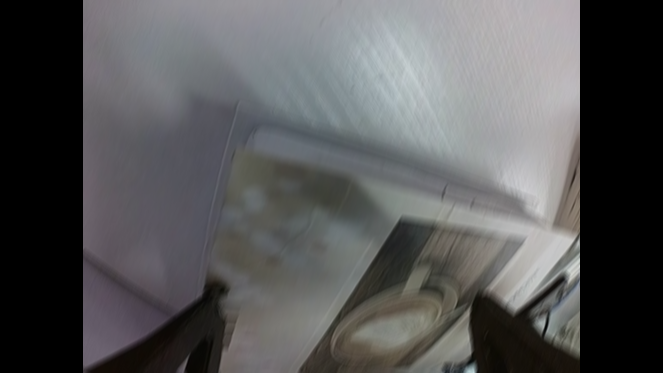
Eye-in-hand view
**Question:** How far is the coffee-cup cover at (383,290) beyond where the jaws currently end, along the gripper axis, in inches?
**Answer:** About 1.0 inches

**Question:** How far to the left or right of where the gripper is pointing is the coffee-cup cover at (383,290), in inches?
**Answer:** Right 0.6 inches

